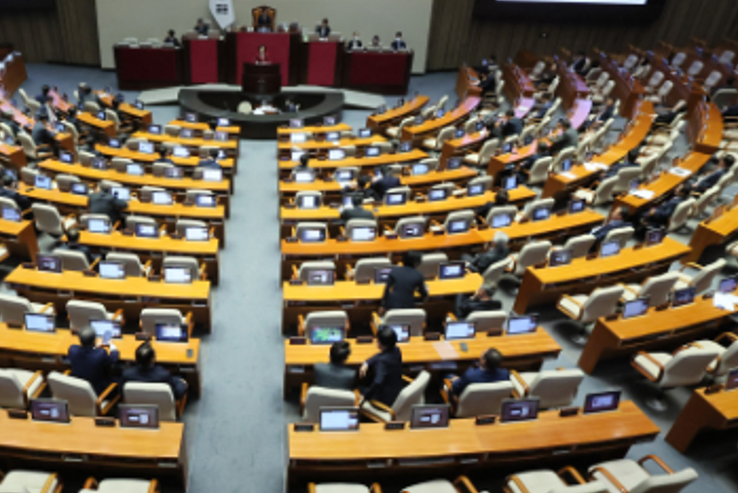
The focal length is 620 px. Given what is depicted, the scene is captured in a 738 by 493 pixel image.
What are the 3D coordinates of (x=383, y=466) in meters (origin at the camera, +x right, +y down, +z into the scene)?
(0.09, 1.84, 5.13)

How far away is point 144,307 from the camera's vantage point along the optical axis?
720 cm

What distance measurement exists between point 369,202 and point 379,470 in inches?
243

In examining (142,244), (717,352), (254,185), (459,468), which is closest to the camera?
(459,468)

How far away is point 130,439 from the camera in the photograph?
4853 mm

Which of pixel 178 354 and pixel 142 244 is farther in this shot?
pixel 142 244

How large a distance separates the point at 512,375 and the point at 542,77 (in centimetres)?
1450

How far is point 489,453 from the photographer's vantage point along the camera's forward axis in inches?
208

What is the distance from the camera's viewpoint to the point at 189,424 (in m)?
6.01

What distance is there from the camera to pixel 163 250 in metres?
8.34

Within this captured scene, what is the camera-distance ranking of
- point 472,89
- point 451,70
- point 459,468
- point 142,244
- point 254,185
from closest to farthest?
1. point 459,468
2. point 142,244
3. point 254,185
4. point 472,89
5. point 451,70

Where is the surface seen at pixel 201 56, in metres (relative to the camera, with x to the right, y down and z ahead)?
(-5.00, -5.46, 18.27)

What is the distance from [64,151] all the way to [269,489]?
30.6ft

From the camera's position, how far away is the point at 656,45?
2190 centimetres

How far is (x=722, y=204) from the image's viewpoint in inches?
455

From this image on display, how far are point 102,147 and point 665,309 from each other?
35.6ft

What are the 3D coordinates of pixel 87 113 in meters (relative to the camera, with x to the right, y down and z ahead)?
(-6.86, -3.21, 14.54)

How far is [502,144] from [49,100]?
1020 cm

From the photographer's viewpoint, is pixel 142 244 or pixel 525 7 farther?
pixel 525 7

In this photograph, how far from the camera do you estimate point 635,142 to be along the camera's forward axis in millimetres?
13141

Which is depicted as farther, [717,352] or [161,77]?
[161,77]

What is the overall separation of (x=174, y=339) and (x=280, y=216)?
4.43 metres

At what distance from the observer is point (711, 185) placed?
11023 millimetres
